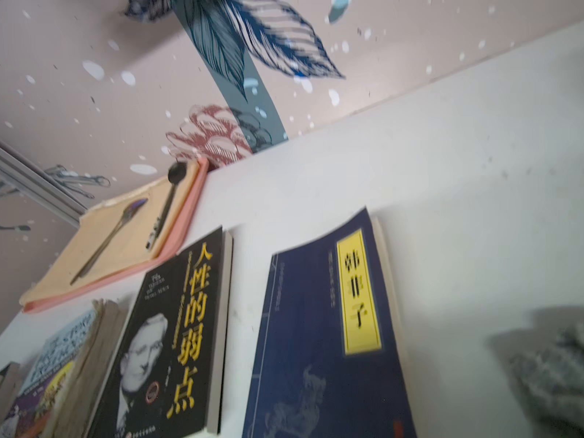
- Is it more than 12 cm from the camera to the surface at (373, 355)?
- yep
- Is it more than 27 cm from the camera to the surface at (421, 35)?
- yep
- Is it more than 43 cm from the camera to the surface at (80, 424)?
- nope
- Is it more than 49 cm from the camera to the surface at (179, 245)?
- nope
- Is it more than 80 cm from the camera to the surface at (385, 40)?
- nope
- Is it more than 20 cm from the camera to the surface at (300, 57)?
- yep
